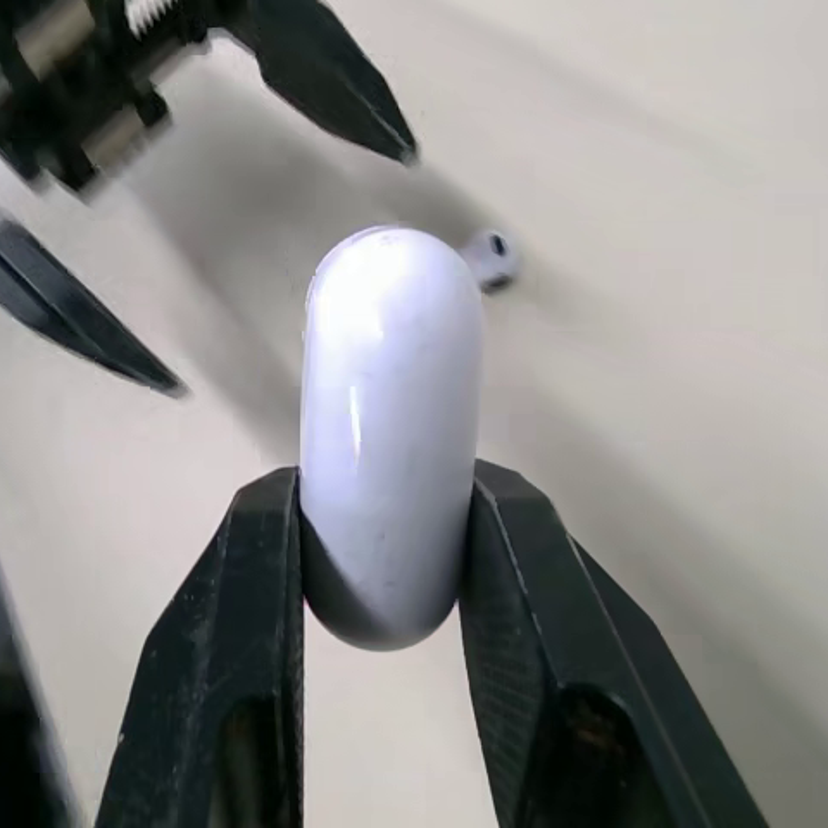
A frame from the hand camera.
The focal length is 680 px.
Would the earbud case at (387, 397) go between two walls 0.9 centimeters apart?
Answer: No
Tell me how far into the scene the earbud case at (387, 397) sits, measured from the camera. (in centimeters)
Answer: 7 centimeters
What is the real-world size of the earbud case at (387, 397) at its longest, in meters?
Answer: 0.05 meters
